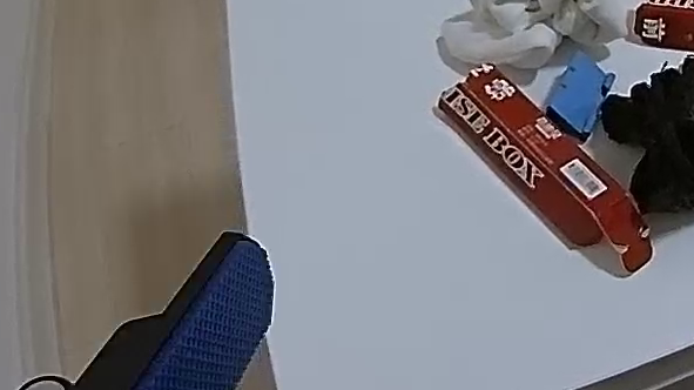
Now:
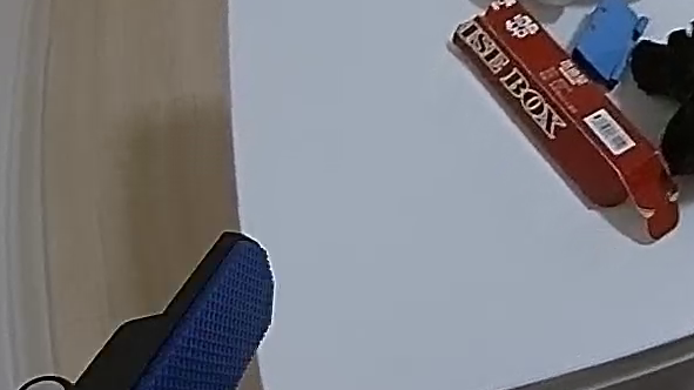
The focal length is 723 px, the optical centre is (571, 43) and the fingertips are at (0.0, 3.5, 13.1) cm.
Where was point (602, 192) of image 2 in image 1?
[580, 233]
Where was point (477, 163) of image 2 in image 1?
[466, 214]
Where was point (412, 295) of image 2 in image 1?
[416, 334]
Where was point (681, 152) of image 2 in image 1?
[647, 192]
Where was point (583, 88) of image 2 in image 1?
[557, 141]
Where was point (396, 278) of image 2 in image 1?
[400, 320]
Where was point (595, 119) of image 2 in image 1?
[570, 168]
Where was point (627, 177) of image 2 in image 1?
[601, 218]
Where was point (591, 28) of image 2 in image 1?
[562, 87]
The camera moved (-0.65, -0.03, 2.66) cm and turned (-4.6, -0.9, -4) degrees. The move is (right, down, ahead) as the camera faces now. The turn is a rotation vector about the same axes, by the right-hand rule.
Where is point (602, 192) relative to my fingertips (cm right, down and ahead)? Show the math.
Same point in image 1: (580, 233)
Lens distortion: small
Without the rotation = (580, 233) rotated by (4.6, 0.9, 4) degrees = (580, 173)
Disparity in x = 580 − 602 = -22 px
Pixels from centre = 580 − 571 = 9 px
Depth = (focal length × move right − pixels from centre × move ahead) ÷ disparity = (723 × (-0.65) − 9 × 2.66) ÷ (-22) = (-469.95 − 23.94) ÷ (-22) = -493.89 ÷ (-22) = 22.4 cm
Right of the camera = (x − centre x) × depth ÷ focal length = (602 − 571) × 22.4 ÷ 723 = 1.0 cm
Down from the camera = (y − centre y) × depth ÷ focal length = (192 − 43) × 22.4 ÷ 723 = 4.6 cm
From the fingertips = (right, down, depth) − fingertips = (1.0, 4.6, 22.4) − (0.0, 3.5, 13.1) = (1.0, 1.1, 9.3) cm
Between the fingers? no
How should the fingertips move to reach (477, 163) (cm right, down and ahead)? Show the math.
Same point in image 1: (466, 214)
Lens distortion: too large to triangulate
Estimated depth ≈ 22.6 cm
Right of the camera = (x − centre x) × depth ÷ focal length = (477 − 571) × 22.6 ÷ 723 = -2.9 cm
Down from the camera = (y − centre y) × depth ÷ focal length = (163 − 43) × 22.6 ÷ 723 = 3.8 cm
From the fingertips = (right, down, depth) − fingertips = (-2.9, 3.8, 22.6) − (0.0, 3.5, 13.1) = (-2.9, 0.3, 9.5) cm
Between the fingers? no
